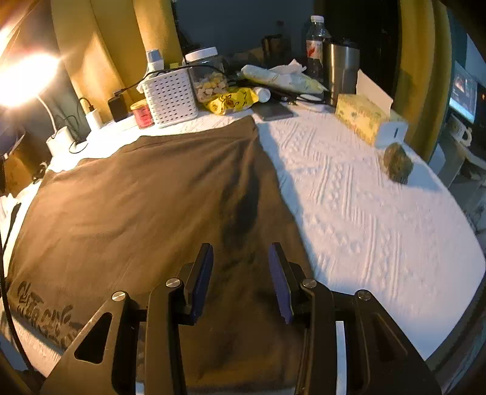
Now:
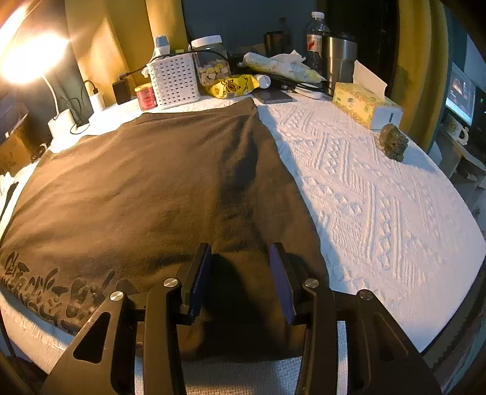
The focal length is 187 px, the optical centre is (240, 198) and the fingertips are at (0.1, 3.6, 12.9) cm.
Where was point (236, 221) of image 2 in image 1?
[237, 268]
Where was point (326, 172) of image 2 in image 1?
[328, 207]
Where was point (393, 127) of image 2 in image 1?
[398, 147]
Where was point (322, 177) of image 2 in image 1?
[323, 215]
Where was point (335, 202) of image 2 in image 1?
[335, 243]
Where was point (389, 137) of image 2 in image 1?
[394, 159]
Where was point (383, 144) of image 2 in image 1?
[387, 165]
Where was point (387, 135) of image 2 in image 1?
[392, 156]
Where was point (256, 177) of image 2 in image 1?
[257, 216]
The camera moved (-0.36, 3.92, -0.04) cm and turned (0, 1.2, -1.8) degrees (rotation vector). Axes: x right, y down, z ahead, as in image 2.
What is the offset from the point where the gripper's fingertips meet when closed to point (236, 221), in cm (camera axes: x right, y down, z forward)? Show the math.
Match in image 1: (237, 268)
Lens distortion: too large to triangulate
Depth ≈ 13.9 cm
Right of the camera = (x - centre x) · depth / focal length = (236 - 240) · 13.9 / 187 = -0.3 cm
Down from the camera = (y - centre y) · depth / focal length = (221 - 198) · 13.9 / 187 = 1.7 cm
Offset = (right, down, depth) - fingertips = (-0.3, 1.7, 13.9) - (0.1, 3.6, 12.9) = (-0.4, -1.9, 1.0) cm
Is that point where the fingertips would close? maybe
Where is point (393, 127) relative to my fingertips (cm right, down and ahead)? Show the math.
Match in image 1: (398, 147)
Lens distortion: too large to triangulate
Depth ≈ 18.5 cm
Right of the camera ≈ 21.7 cm
Down from the camera ≈ -10.0 cm
Offset = (right, down, depth) - fingertips = (21.7, -10.0, 18.5) - (0.1, 3.6, 12.9) = (21.6, -13.6, 5.6) cm
Is that point where the fingertips would close? no
